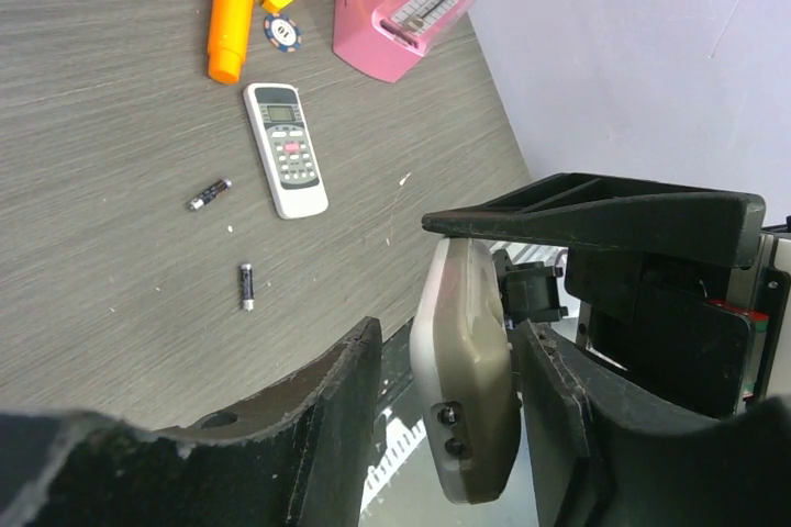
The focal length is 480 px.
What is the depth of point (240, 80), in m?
0.460
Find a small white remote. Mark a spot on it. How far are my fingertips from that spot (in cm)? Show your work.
Where the fingertips would meet: pixel (455, 323), depth ≈ 14.9 cm
Small white remote: pixel (273, 103), depth ≈ 46.6 cm
Ahead = object depth − fingertip depth = 46.6 − 14.9 = 31.7 cm
Right of the fingertips ≈ -18.7 cm
Down from the fingertips ≈ -17.7 cm
Straight-line distance = √(ahead² + right² + down²) = √(31.7² + (-18.7)² + (-17.7)²) = 40.8 cm
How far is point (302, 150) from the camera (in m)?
0.485
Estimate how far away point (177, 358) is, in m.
0.392
